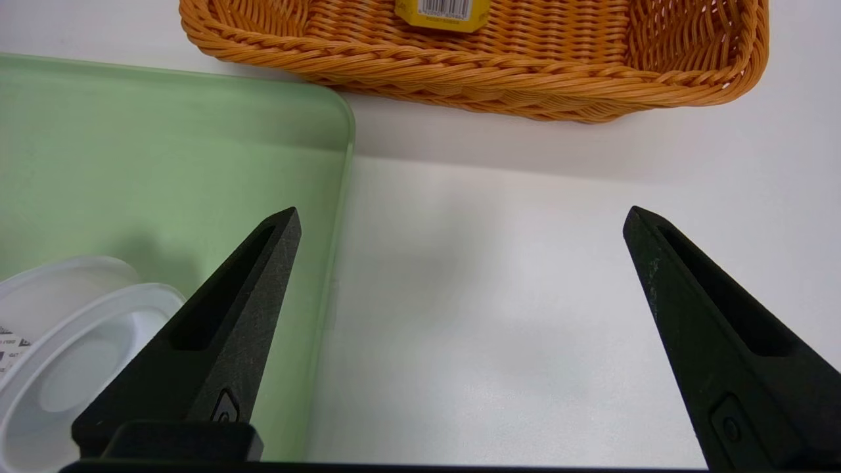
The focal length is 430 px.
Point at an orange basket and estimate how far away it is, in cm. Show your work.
Pixel: (526, 66)
Edges: (229, 61), (767, 61)
Size in pixels = 767 - 229 = 538 px
Physical size ≈ 26.4 cm
Depth = focal length · physical size / size in pixels = 430 · 26.4 / 538 = 21.1 cm
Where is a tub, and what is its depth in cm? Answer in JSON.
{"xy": [79, 341], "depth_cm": 19.0}
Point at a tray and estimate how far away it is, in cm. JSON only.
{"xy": [164, 170], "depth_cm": 28.7}
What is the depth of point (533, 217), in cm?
27.9
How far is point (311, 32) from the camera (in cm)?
30.0
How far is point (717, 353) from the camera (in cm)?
7.7
